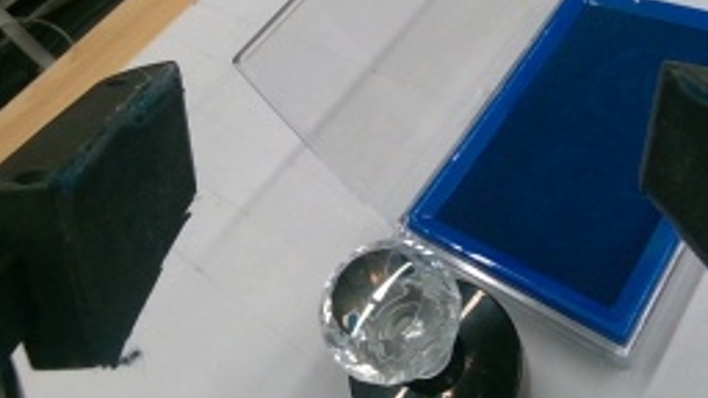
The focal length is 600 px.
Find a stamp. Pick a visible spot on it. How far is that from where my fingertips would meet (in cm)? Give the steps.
Where the fingertips would meet: at (414, 110), depth ≈ 10.8 cm
Stamp: at (418, 335), depth ≈ 13.9 cm
Forward = object depth - fingertip depth = 13.9 - 10.8 = 3.1 cm
Right of the fingertips ≈ 0.2 cm
Down from the fingertips ≈ 5.1 cm
Total distance = √(forward² + right² + down²) = √(3.1² + 0.2² + 5.1²) = 6.0 cm
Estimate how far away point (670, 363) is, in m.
0.18
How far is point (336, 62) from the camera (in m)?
0.20
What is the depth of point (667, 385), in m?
0.17
